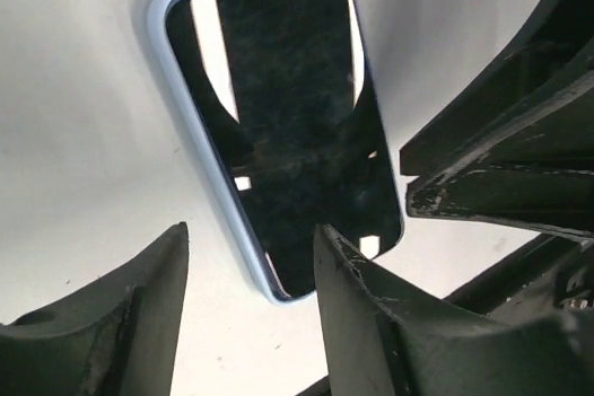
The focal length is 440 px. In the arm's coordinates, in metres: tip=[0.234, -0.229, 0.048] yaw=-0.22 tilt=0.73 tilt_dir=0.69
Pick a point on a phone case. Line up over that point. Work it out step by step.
Phone case: pixel (185, 95)
Going straight down, the gripper lands at: (201, 195)
Offset right in the image ≈ -0.009 m
Offset up in the image ≈ 0.043 m
Image right, in the arm's axes = (cos(yaw), sin(yaw)) = (cos(-0.22), sin(-0.22)) = (0.976, -0.218)
Image up, in the arm's axes = (-sin(yaw), cos(yaw)) = (0.218, 0.976)
Move = offset right × image right + offset up × image up = -0.009 × (0.976, -0.218) + 0.043 × (0.218, 0.976) = (0.001, 0.044) m
Goal = tip + move = (0.234, -0.229) + (0.001, 0.044) = (0.235, -0.185) m
Distance to move = √(0.001² + 0.044²) = 0.044 m
Lined up to begin with (within 0.02 m)? 0.044 ≥ 0.02, so no
